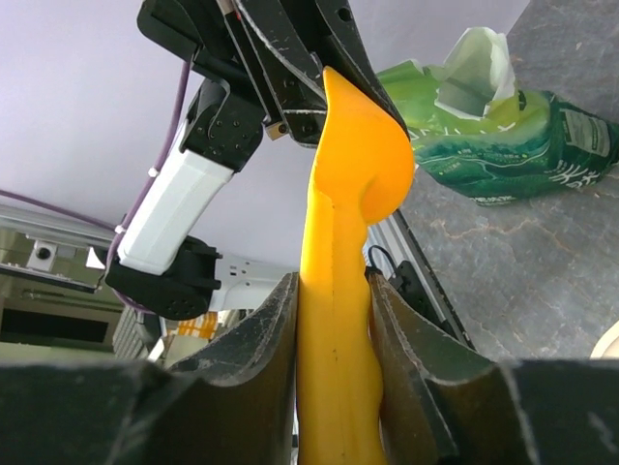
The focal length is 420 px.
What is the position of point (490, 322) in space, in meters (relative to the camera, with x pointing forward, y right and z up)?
(0.547, 0.247, -0.122)

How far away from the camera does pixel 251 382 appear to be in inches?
2.58

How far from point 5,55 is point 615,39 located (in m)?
0.827

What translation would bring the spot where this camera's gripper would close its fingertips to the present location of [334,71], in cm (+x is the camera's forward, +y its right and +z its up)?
(6.5, 0.3, 10.1)

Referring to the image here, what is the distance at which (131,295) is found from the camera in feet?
1.649

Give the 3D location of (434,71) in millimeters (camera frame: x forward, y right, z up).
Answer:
(382, 118, 151)

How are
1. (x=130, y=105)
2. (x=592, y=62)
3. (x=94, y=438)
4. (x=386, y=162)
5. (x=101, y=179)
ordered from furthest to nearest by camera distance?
(x=101, y=179)
(x=130, y=105)
(x=592, y=62)
(x=386, y=162)
(x=94, y=438)

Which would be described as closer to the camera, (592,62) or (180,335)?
(592,62)

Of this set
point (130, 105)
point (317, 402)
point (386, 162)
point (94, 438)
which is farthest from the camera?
point (130, 105)

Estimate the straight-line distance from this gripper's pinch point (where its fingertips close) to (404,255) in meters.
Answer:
0.624

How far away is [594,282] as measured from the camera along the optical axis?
43.3cm

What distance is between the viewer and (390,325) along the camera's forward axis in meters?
0.097

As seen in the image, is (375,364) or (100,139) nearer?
(375,364)

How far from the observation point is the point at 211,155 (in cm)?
38.6

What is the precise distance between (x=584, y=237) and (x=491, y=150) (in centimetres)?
15.8

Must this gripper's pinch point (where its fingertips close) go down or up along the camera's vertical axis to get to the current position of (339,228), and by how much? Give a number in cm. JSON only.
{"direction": "up", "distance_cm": 2.0}

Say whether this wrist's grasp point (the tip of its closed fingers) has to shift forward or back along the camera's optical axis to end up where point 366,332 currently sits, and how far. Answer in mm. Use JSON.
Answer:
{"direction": "back", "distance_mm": 31}

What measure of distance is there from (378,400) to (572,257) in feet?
1.514

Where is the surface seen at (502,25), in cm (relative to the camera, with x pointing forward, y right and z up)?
(66.4, 32.0, 34.3)

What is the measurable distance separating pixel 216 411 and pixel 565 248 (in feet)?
1.740

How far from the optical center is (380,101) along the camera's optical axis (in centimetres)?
21.4

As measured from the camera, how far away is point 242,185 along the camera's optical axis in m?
0.844

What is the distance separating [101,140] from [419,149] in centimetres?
54.3

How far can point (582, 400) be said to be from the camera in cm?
3.1

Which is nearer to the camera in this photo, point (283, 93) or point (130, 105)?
point (283, 93)

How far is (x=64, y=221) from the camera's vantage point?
2.676 ft

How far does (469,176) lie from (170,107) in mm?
500
